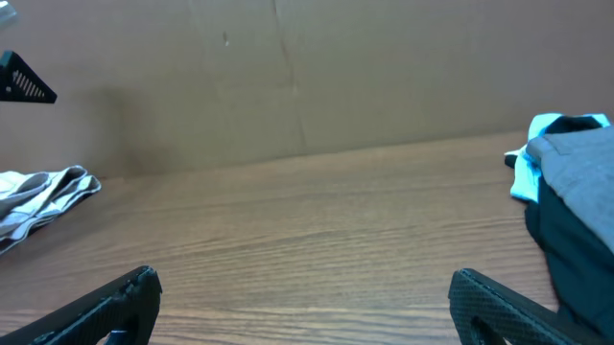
[request] From the fingertips, how far forward (along the gripper axis) is the black garment at (578, 255)?
[reply] 14.9 centimeters
[request] What side-to-side motion aligns the claw with the black garment at (578, 255)?
[reply] 24.4 centimeters right
